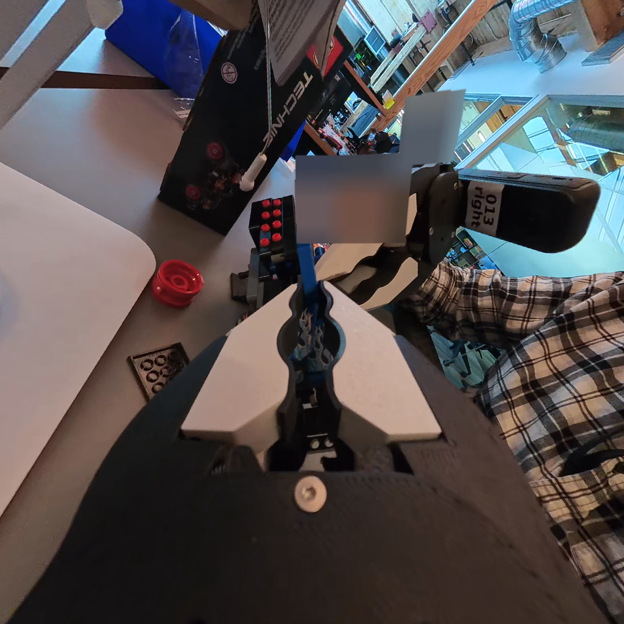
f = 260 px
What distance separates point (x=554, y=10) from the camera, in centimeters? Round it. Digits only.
311

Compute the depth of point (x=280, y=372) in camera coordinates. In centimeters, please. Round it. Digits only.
8

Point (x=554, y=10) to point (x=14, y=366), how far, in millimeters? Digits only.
5577

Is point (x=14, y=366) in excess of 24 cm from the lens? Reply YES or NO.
NO

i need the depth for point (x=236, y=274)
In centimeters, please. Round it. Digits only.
26

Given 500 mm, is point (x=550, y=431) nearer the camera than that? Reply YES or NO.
YES

